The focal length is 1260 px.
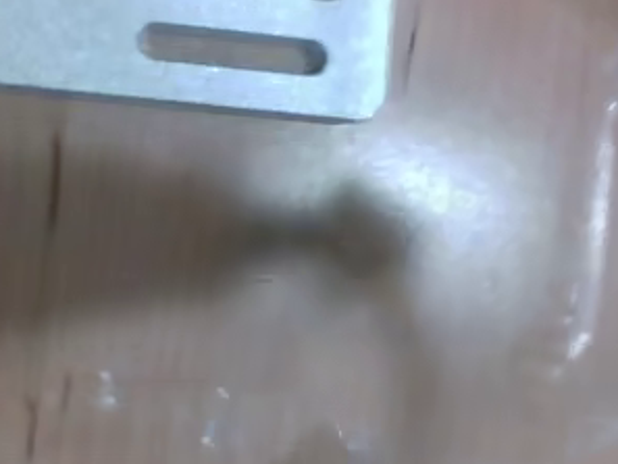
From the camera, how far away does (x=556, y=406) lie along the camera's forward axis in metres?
0.223

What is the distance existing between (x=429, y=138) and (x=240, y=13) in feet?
0.128

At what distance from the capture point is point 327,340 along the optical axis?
216mm

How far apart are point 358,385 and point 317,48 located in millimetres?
58

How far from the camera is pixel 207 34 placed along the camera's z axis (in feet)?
0.683

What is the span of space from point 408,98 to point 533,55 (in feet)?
0.077

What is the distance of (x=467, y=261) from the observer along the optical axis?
0.721ft

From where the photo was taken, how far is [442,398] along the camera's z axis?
21.9 centimetres

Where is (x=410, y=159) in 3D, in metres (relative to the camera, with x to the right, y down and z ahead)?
(0.018, -0.013, 0.218)

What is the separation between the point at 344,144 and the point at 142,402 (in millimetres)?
55

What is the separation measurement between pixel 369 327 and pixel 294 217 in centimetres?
2.3

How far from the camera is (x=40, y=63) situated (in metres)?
0.203

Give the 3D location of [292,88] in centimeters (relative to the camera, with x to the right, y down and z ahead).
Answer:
(-0.3, -2.4, 20.9)

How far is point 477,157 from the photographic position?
220mm

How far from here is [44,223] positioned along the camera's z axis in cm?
20.8

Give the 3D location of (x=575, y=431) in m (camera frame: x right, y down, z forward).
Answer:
(0.047, 0.035, 0.224)

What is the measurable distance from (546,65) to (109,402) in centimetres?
9.5

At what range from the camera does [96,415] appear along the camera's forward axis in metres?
0.210
